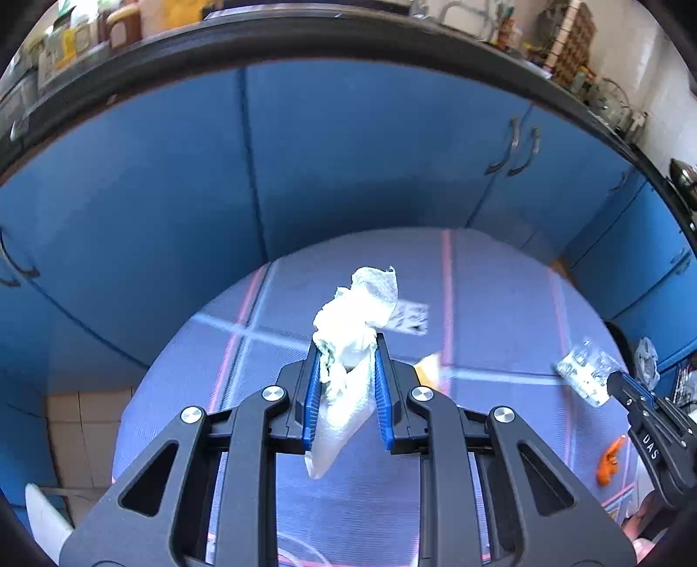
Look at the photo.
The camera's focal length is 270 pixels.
At what distance from the camera does the spot at pixel (268, 472) appear?
(1) 4.9 centimeters
(2) 2.7 centimeters
(3) 16.5 centimeters
(4) 9.0 centimeters
1
Which is further off, the spot at pixel (194, 227) or the spot at pixel (369, 100)?
(1) the spot at pixel (369, 100)
(2) the spot at pixel (194, 227)
2
how far away is the spot at pixel (174, 210) from the camera in this shot
(1) 11.9 centimeters
(2) 16.7 centimeters
(3) 33.0 centimeters
(4) 23.5 centimeters
4
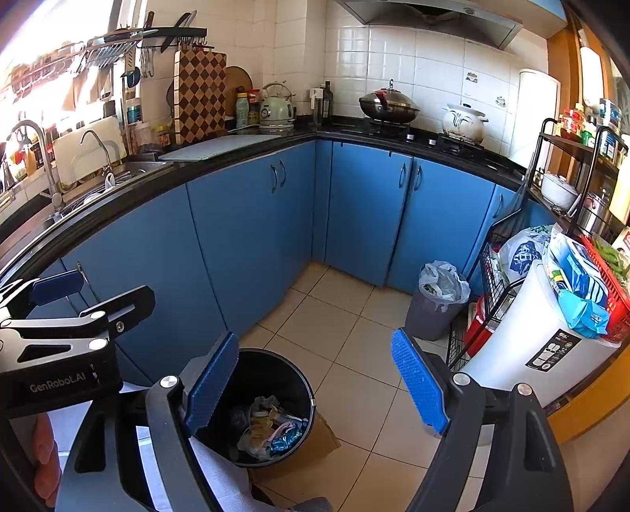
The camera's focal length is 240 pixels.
At what distance from the camera does the spot at pixel (281, 116) appear?
(1) 197.1 centimeters
(2) 353.7 centimeters
(3) 109.8 centimeters
(4) 61.2 centimeters
3
Which is further off, the spot at pixel (282, 270) or the spot at pixel (428, 403)?
(1) the spot at pixel (428, 403)
(2) the spot at pixel (282, 270)
2
how far away is the spot at pixel (419, 75) from the camera in this shot
(1) 11.6 centimeters
(2) 48.7 centimeters
(3) 23.8 centimeters
(4) 99.7 centimeters
4
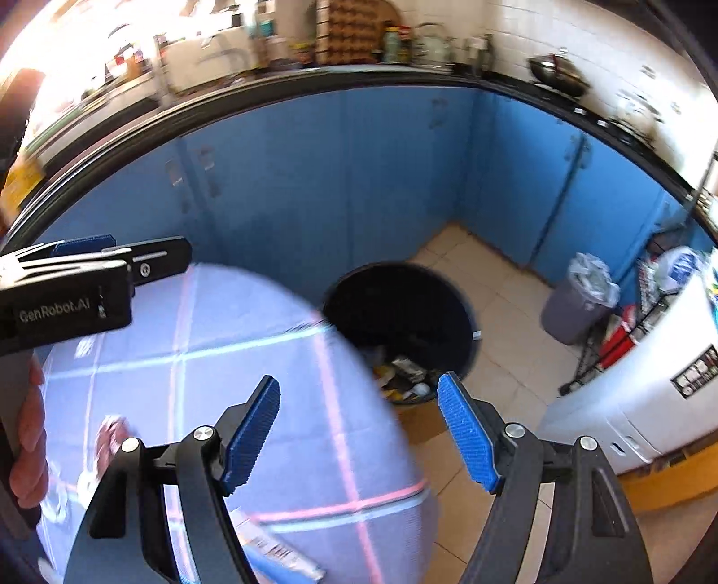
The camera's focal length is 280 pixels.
At what distance from the camera does the spot at pixel (459, 270) appear?
(1) 116.9 centimeters
(2) 55.6 centimeters
(3) 245.5 centimeters
1
Which is further off, the spot at pixel (503, 193) or the spot at pixel (409, 178)?
(1) the spot at pixel (503, 193)
(2) the spot at pixel (409, 178)
1
how far away is the spot at pixel (558, 390) from the camera in this shot
(1) 134.5 centimeters
(2) 224.6 centimeters
(3) 80.5 centimeters
(4) 375.3 centimeters
3
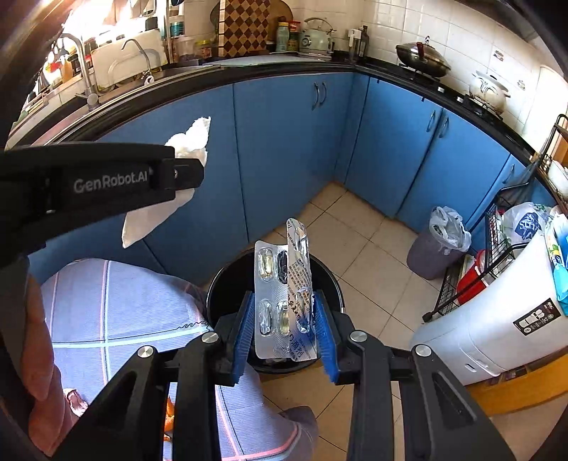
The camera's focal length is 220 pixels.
At what distance from the camera does the spot at pixel (361, 135) appear?
(1) 50.4 centimeters
(2) 101.4 centimeters
2
Which is further off, the spot at pixel (164, 322) or the spot at pixel (105, 248)?
(1) the spot at pixel (105, 248)
(2) the spot at pixel (164, 322)
1
how far away is the spot at pixel (230, 369) from the camera in this shot
(1) 12.9 centimeters
(2) 6.4 centimeters
(3) 26.2 centimeters
(4) 3.2 centimeters
2
